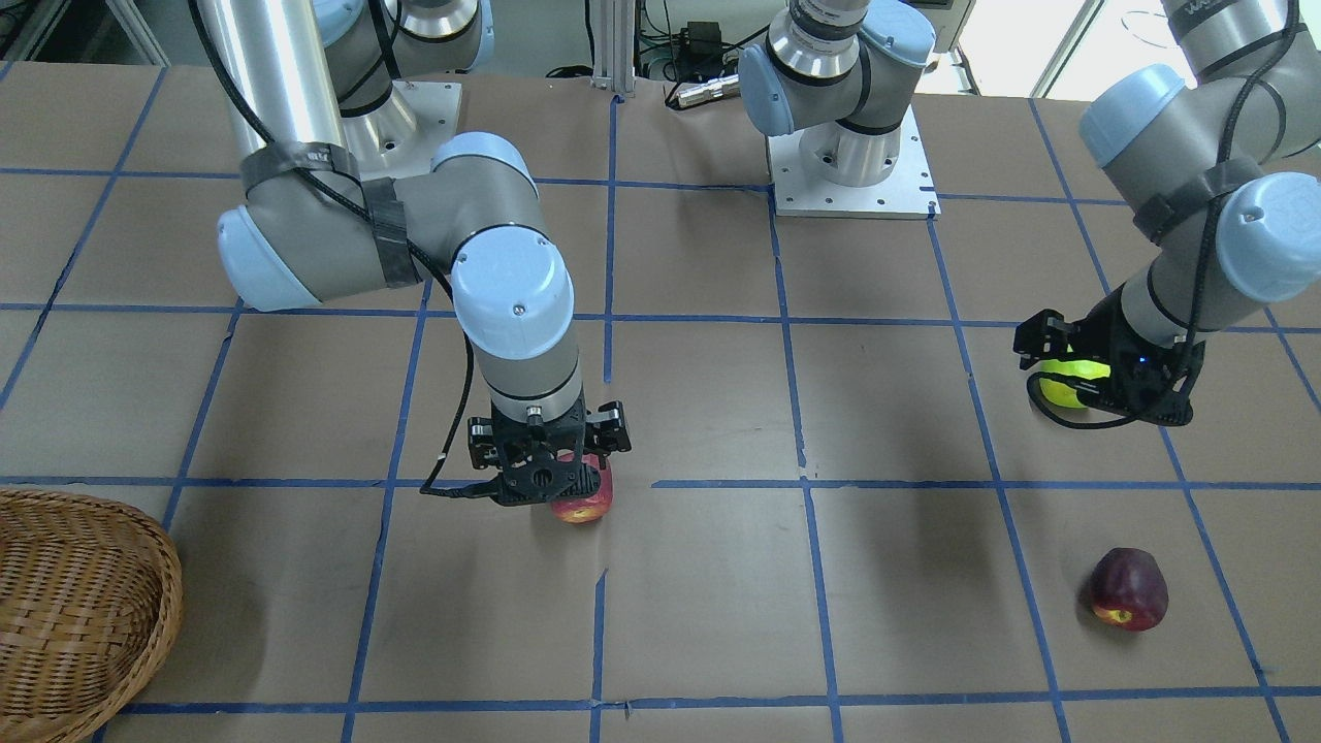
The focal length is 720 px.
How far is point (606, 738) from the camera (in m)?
0.719
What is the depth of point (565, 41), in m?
2.297
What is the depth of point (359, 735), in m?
0.712
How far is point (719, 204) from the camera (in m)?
1.087
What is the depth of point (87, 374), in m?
0.899
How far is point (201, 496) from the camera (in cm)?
82.7
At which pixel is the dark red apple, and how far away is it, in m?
(1128, 591), 0.749 m
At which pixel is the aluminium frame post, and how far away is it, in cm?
(614, 21), 108.8 cm
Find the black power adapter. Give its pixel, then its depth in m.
(700, 57), 2.243 m
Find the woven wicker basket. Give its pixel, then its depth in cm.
(91, 590), 74.8 cm
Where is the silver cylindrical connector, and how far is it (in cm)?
(718, 88), 117.4 cm
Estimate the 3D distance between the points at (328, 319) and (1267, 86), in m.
0.992
